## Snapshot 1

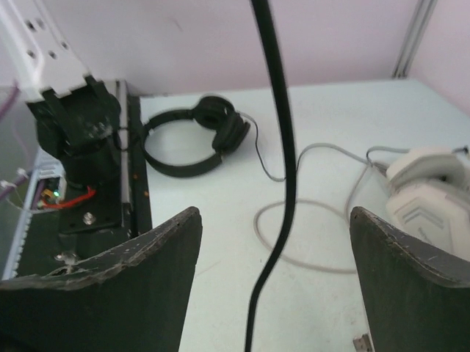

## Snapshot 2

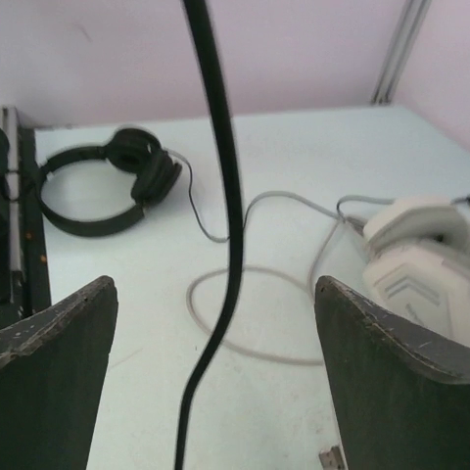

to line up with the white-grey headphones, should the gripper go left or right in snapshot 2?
right
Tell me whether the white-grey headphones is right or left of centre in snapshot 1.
right
